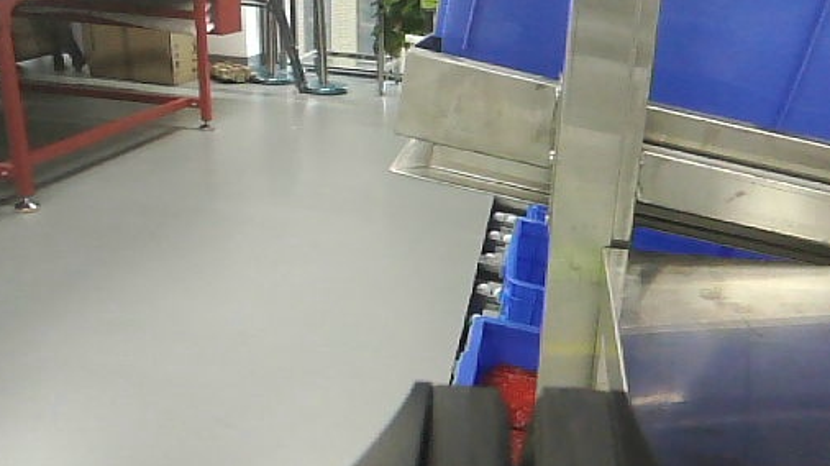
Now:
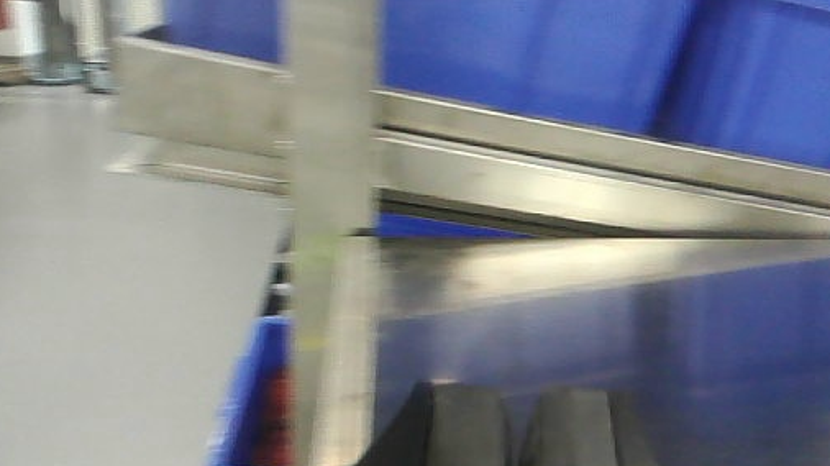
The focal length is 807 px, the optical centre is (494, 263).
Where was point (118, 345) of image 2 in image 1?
[338, 321]
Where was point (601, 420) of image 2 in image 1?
on the gripper
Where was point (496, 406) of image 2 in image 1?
on the gripper
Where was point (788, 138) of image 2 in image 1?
out of view
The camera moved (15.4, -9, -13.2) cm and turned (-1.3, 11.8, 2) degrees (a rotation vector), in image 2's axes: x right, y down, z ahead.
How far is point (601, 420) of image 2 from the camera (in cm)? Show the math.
Match in image 1: it moves with the camera, so can't triangulate
Estimated depth ≈ 10.6 cm
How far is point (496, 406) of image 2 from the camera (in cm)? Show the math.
Match in image 1: it moves with the camera, so can't triangulate
Estimated depth ≈ 10.8 cm
